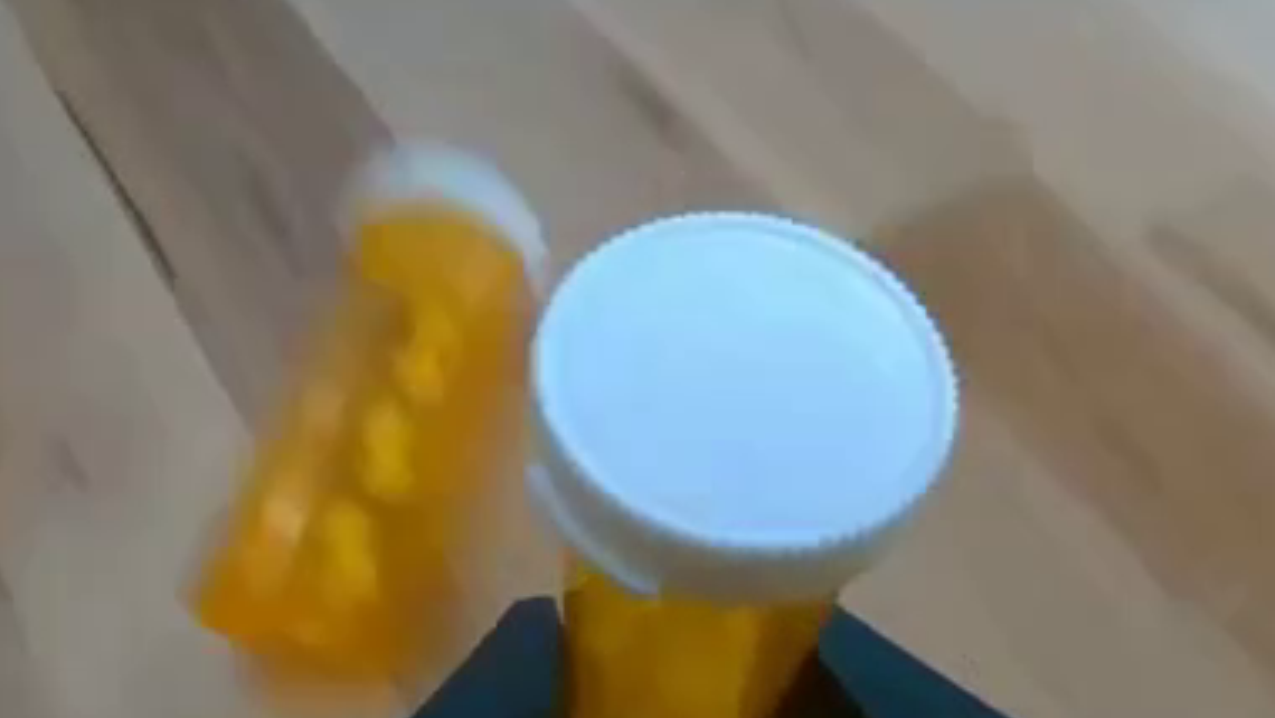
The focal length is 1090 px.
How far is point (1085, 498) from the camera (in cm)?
14.3
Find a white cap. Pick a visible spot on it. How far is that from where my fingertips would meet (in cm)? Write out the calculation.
Where the fingertips would meet: pixel (679, 642), depth ≈ 10.9 cm
White cap: pixel (739, 367), depth ≈ 6.9 cm
Ahead = object depth - fingertip depth = 6.9 - 10.9 = -4.0 cm
Right of the fingertips ≈ 0.0 cm
Down from the fingertips ≈ -2.4 cm
Distance = √(ahead² + right² + down²) = √((-4.0)² + 0.0² + (-2.4)²) = 4.7 cm
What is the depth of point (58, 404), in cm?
14.9
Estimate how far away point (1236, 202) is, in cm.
17.4
